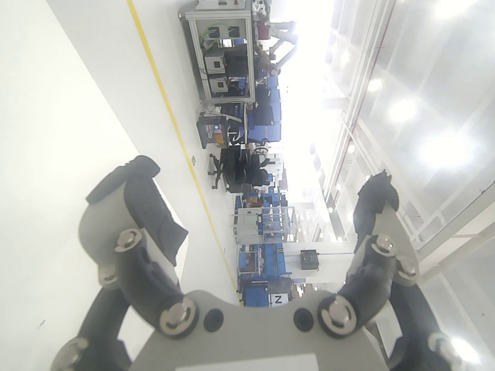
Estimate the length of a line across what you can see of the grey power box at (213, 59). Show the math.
Actual size ≈ 33.6 cm
Edge pixels: (213, 49), (215, 73)
Size in the image = √((215 − 213)² + (73 − 49)²) = 24 px
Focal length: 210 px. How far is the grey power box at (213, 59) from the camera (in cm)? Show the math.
Distance from the camera = focal length × actual size ÷ size in the image = 210 × 33.6 ÷ 24 = 294.0 cm
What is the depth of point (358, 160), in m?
7.067
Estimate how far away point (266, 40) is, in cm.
321.1
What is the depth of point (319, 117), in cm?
729.5
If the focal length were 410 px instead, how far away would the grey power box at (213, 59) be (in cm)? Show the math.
Distance from the camera = focal length × actual size ÷ size in the image = 410 × 33.6 ÷ 24 = 574.0 cm
